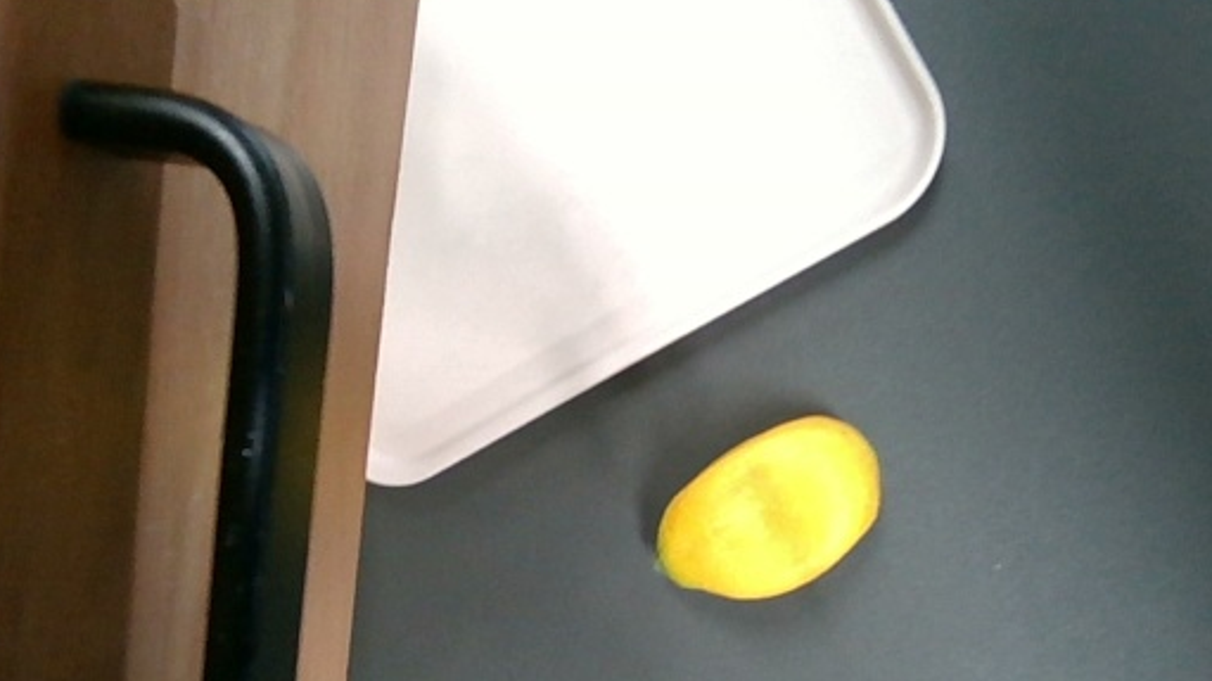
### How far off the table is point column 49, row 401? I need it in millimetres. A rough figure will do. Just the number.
259

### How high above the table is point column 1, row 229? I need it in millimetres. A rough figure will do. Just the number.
267

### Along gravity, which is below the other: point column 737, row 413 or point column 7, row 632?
point column 737, row 413

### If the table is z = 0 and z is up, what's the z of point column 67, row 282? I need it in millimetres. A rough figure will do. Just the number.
257

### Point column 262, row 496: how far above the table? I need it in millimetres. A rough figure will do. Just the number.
269

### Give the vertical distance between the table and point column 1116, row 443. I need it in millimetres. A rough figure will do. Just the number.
0

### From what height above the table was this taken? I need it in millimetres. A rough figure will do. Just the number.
364

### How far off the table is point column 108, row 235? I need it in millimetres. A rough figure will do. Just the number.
249

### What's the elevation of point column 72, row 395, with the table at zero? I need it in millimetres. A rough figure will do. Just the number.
255

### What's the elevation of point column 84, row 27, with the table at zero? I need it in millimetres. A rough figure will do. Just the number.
255

